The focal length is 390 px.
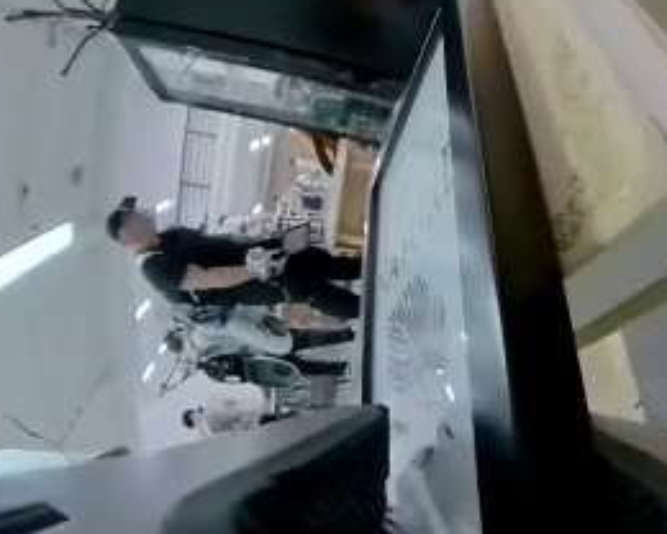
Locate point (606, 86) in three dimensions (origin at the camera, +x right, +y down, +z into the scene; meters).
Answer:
(0.062, -0.043, 0.069)

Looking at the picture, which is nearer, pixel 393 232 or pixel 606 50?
pixel 606 50

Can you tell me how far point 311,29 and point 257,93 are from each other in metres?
0.280

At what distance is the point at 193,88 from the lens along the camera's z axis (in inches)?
41.45

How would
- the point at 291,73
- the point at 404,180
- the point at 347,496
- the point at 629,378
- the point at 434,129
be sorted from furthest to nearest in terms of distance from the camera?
the point at 291,73 > the point at 629,378 > the point at 404,180 > the point at 434,129 > the point at 347,496

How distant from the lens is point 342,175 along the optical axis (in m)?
1.708

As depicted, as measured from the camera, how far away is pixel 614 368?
0.354 meters

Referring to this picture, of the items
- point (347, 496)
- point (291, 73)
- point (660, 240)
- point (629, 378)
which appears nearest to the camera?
point (660, 240)

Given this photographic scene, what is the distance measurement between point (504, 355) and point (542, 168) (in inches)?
1.77

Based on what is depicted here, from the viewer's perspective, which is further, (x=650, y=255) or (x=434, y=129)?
(x=434, y=129)

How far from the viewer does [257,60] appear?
828mm

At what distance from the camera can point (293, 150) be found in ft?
14.512

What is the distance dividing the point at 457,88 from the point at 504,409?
81 millimetres

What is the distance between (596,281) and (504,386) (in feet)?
0.104

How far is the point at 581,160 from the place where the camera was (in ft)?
0.219

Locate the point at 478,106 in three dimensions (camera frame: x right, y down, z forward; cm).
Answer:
(3.5, -4.0, 8.6)

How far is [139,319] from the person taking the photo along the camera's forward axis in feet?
16.846

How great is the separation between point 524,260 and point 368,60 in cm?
88.1

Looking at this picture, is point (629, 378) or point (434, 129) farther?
point (629, 378)

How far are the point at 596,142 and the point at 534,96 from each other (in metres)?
0.026

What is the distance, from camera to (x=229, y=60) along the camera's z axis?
2.752 ft

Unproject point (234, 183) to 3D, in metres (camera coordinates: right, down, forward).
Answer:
(-1.222, -0.985, 4.807)

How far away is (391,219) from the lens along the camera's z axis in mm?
167
